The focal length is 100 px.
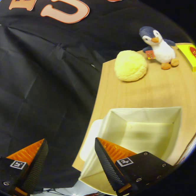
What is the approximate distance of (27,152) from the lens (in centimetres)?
7.3

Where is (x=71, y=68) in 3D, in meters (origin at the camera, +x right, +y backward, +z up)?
(-0.228, -0.837, 0.315)

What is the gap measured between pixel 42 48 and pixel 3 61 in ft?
1.226

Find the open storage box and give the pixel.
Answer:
[175, 120]

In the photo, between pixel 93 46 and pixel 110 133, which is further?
pixel 93 46

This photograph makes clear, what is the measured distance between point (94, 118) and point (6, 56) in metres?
0.906

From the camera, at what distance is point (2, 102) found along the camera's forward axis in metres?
0.456

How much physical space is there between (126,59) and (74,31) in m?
0.523

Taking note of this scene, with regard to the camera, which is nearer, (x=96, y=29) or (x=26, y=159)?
(x=26, y=159)

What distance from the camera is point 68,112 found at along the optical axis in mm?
837

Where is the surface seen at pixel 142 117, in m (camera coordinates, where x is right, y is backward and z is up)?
(0.139, -0.266, -0.062)

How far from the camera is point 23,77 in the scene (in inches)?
23.11

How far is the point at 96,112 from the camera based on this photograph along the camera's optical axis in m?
0.510

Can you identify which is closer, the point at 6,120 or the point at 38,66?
the point at 6,120

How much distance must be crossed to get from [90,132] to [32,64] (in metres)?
0.759

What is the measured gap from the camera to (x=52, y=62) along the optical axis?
746 mm

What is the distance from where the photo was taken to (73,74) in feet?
2.806

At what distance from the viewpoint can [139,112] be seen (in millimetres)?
241
